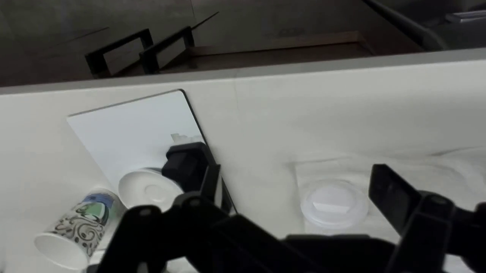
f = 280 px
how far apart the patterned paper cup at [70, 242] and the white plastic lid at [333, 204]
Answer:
The distance from the patterned paper cup at [70, 242] to the white plastic lid at [333, 204] is 38.8cm.
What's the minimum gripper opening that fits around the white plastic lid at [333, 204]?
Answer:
The white plastic lid at [333, 204] has a width of 9.8cm.
